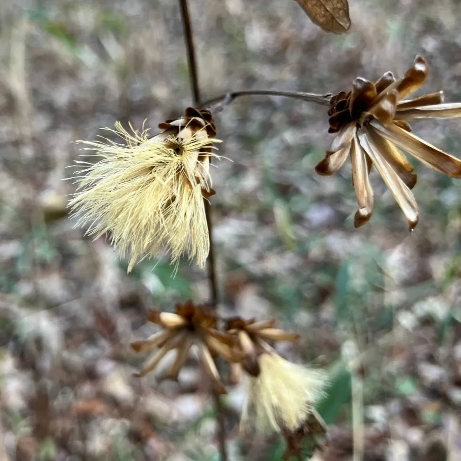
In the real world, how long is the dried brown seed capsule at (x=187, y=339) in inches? 0.6
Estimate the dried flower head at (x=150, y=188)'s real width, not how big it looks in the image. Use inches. 0.8
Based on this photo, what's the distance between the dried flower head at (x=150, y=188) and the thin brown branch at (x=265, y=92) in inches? 0.7
